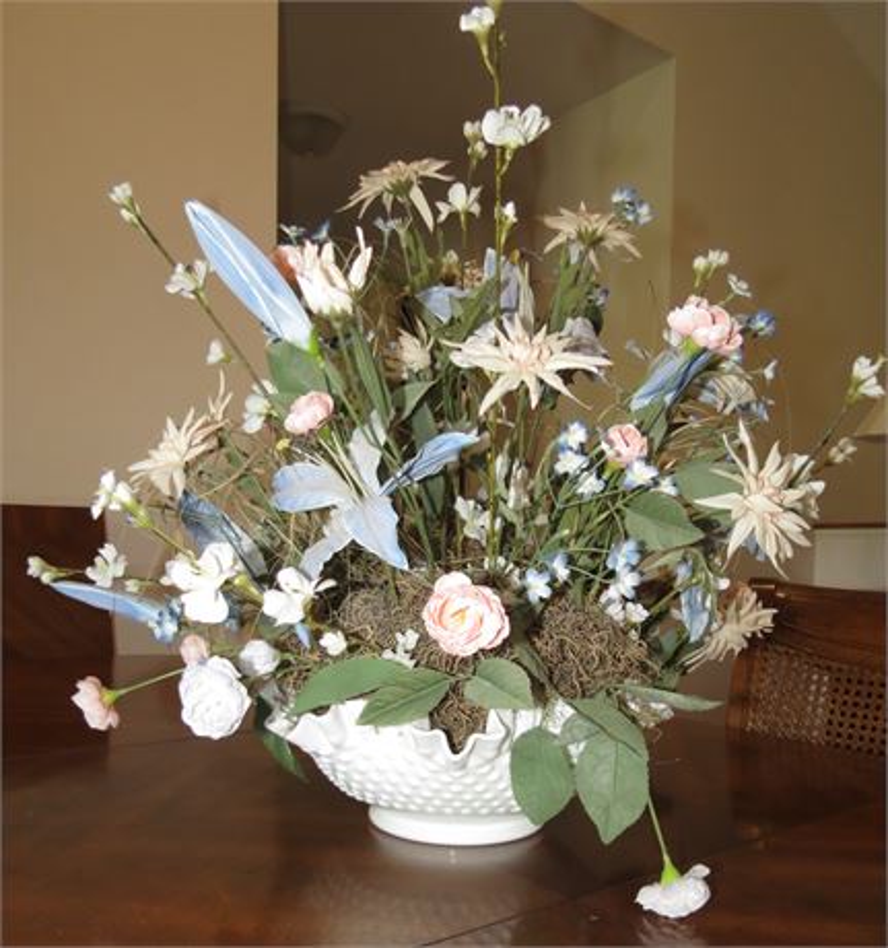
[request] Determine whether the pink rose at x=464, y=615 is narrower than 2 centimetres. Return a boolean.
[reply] False
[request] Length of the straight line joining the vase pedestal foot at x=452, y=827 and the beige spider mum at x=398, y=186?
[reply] 49.2 centimetres.
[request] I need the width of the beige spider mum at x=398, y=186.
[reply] 8.1 centimetres.
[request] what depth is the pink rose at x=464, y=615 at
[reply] 100.1 centimetres.
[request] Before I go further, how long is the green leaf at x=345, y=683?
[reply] 7.8 centimetres.
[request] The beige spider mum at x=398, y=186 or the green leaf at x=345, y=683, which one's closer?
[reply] The green leaf.
